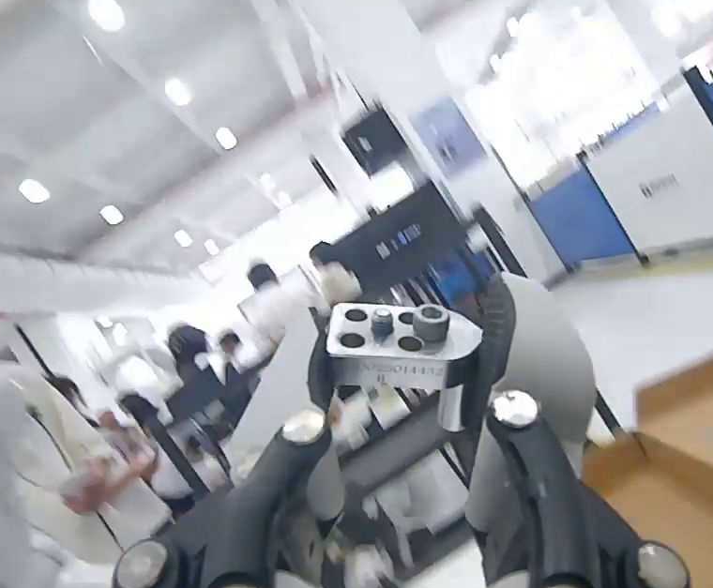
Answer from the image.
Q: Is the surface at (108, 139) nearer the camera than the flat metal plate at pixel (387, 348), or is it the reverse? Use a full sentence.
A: Comparing the surface at (108, 139) and the flat metal plate at pixel (387, 348), the smaller distance from the camera belongs to the flat metal plate at pixel (387, 348).
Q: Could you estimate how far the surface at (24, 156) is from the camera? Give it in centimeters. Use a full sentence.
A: Along the camera's viewing axis, the surface at (24, 156) is 374.4 centimeters out.
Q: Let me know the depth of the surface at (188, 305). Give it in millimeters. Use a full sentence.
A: The range from the camera to the surface at (188, 305) is 5936 millimeters.
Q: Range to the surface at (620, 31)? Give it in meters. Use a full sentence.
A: The range from the camera to the surface at (620, 31) is 4.096 meters.
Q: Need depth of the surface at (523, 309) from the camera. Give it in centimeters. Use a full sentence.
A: The range from the camera to the surface at (523, 309) is 9.8 centimeters.
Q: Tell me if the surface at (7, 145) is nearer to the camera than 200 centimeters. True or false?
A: false
